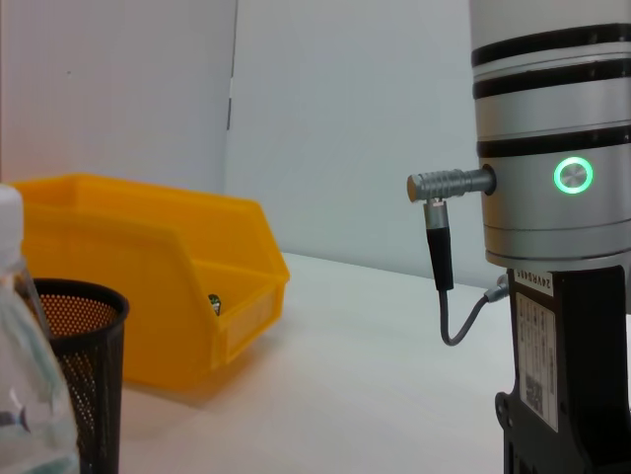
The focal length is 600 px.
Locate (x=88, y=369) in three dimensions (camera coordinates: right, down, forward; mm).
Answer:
(-97, 57, 266)

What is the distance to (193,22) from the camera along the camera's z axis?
71.3 centimetres

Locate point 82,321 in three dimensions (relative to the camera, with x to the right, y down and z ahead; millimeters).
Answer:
(-119, 43, 319)

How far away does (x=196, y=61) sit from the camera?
0.737 meters

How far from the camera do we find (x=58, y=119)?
531 mm

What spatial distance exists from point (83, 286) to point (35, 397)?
0.171 m

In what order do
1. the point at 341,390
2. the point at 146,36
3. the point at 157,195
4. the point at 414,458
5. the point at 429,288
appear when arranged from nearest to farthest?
the point at 414,458
the point at 341,390
the point at 157,195
the point at 146,36
the point at 429,288

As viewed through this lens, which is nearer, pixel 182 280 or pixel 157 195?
pixel 182 280

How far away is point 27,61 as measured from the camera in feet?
1.588

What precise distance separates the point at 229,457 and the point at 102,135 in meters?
0.361

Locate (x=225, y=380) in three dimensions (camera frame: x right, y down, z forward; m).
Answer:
(-0.063, 0.107, 0.456)

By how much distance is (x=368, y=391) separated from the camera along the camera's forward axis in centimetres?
46.3

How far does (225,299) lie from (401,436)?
19.6cm

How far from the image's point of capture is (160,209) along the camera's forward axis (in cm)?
53.3

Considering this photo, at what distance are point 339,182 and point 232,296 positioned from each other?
1.130 ft

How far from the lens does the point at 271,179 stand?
2.777 feet

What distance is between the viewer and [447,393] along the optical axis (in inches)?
18.72

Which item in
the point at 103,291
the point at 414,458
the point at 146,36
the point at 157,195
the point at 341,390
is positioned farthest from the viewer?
the point at 146,36

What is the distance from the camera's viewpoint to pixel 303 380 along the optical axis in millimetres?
469

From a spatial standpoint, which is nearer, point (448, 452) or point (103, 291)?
point (103, 291)

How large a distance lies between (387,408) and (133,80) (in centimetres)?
41.5

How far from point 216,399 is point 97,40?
1.145ft

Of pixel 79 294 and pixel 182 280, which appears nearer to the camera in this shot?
pixel 79 294
